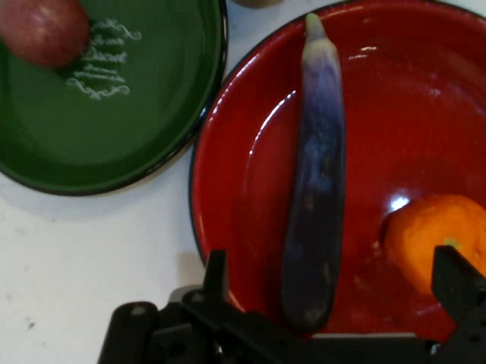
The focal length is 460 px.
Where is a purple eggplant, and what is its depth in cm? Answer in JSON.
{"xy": [311, 261], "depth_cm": 27.2}
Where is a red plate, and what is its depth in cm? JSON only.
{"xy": [414, 54], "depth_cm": 31.6}
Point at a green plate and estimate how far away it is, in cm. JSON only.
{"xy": [92, 125], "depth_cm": 35.9}
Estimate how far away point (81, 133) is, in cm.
35.9
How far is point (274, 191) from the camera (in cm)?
33.1
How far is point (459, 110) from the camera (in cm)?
31.4
